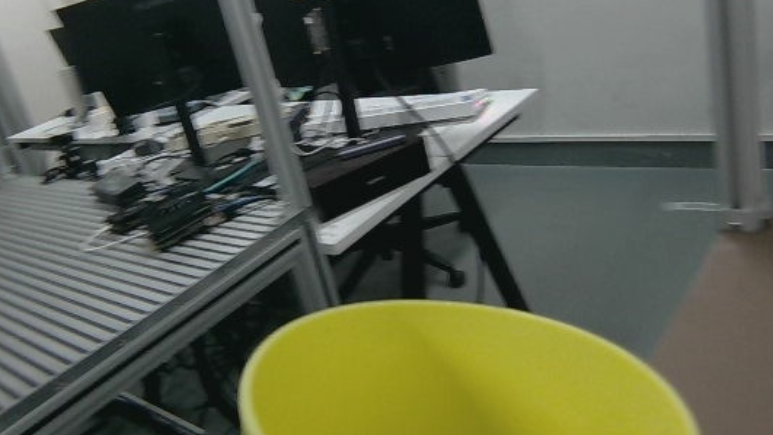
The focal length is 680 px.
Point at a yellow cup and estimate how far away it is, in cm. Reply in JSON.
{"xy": [536, 429], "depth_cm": 17.5}
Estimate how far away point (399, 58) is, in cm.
142.2
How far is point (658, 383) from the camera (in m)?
0.147
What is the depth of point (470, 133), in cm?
143.3
